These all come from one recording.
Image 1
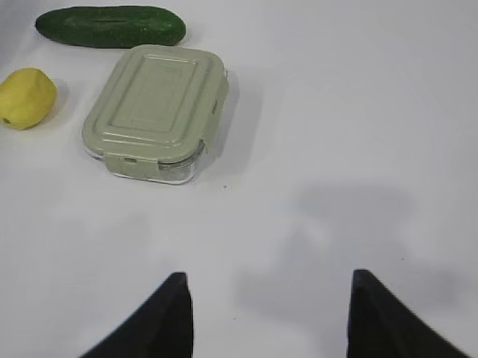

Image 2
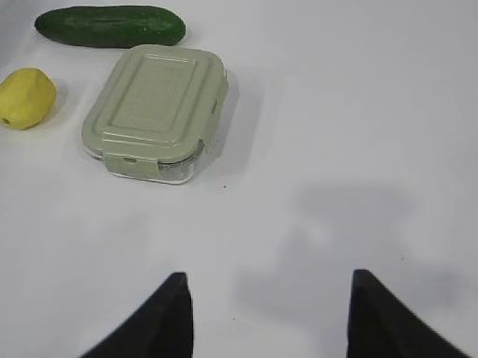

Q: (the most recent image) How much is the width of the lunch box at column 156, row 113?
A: 4.3 inches
